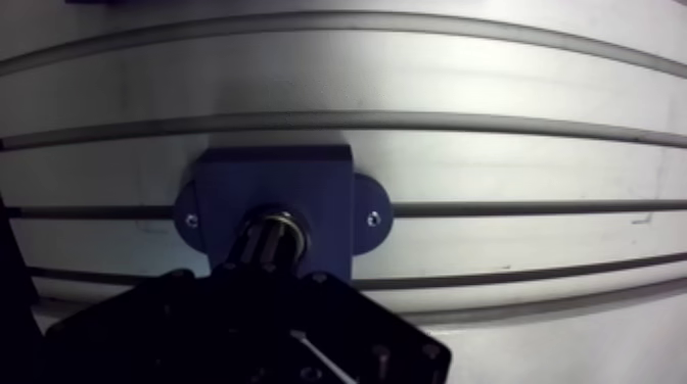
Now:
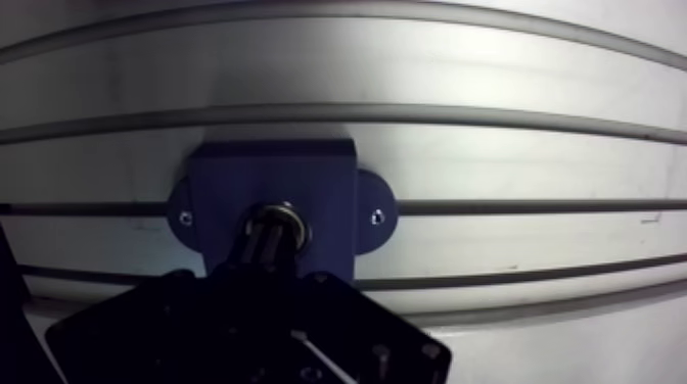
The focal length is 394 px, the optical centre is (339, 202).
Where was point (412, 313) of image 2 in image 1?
[409, 311]
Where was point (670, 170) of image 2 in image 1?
[659, 171]
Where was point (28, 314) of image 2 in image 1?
[35, 314]
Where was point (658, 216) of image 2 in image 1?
[649, 216]
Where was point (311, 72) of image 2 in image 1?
[310, 81]
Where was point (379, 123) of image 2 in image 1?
[375, 129]
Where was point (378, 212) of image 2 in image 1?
[374, 215]
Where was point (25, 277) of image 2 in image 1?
[33, 279]
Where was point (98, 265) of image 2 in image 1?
[106, 266]
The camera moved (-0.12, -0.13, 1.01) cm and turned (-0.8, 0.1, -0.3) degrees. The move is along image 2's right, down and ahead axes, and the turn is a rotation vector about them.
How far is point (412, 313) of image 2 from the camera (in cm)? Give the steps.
Match in image 1: (409, 311)
Lens distortion: small
Without the rotation = (409, 311) rotated by (0.8, -0.1, 0.3) degrees = (407, 305)
Parallax in y = 305 − 313 = -8 px, too small to triangulate
Depth ≈ 23.7 cm
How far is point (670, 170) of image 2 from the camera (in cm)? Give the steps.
Match in image 1: (659, 171)
Lens distortion: too large to triangulate
Depth ≈ 19.7 cm
